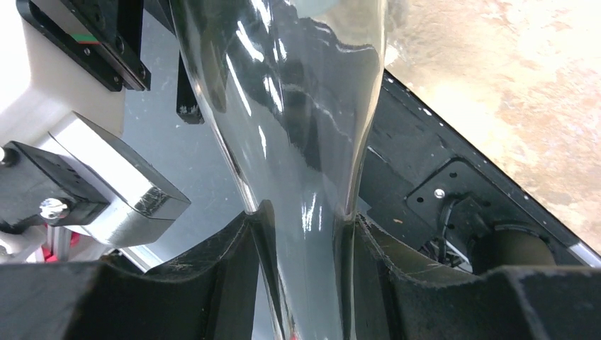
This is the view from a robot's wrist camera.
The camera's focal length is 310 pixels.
Given 40 centimetres, is the spot at (463, 125) nearer the camera than that? Reply YES or NO. -> YES
Given 5.9 centimetres, is the spot at (117, 85) nearer the camera than that? Reply YES or NO. -> NO
Given 4 centimetres, is the spot at (192, 258) nearer the camera than that? Reply YES or NO. -> NO
Given 11 centimetres, is the spot at (501, 95) nearer the camera than that? Reply YES or NO. -> NO
Given 21 centimetres, is the spot at (54, 36) nearer the camera than that? Reply YES or NO. -> YES
Given 30 centimetres, is the spot at (466, 55) nearer the camera than that? Reply YES or NO. -> YES
